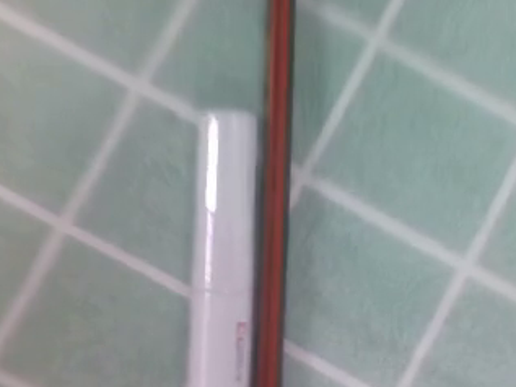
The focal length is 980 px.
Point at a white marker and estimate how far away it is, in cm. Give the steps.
Position in the image: (228, 140)
Opposite edges: (193, 293), (252, 295)
Span in pixels = sqrt((252 - 193)^2 + (295 - 293)^2) = 59 px
Actual span ≈ 1.7 cm
Depth = focal length * actual span / span in pixels = 980 * 1.7 / 59 = 28.2 cm
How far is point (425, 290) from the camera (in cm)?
27.0
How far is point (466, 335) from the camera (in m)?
0.27
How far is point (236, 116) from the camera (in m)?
0.27
